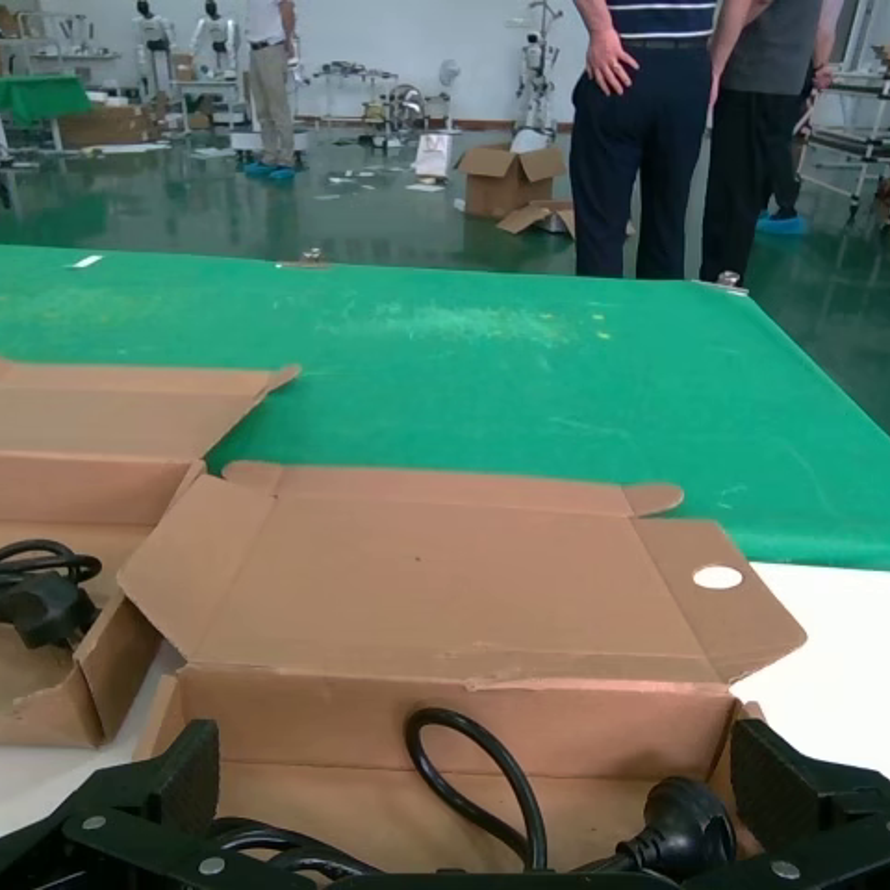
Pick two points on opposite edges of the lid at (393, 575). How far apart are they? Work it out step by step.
Physical size ≈ 31.6 cm
Opposite edges: (131, 560), (773, 598)
Apparent size = √((773 - 131)² + (598 - 560)²) = 643 px
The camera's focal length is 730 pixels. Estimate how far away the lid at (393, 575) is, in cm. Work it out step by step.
Distance from the camera = focal length · physical size / apparent size = 730 · 31.6 / 643 = 35.9 cm
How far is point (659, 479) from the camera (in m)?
0.519
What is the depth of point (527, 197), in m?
3.921
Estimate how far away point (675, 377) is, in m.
0.669
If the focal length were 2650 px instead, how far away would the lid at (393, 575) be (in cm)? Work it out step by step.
Distance from the camera = focal length · physical size / apparent size = 2650 · 31.6 / 643 = 130.2 cm
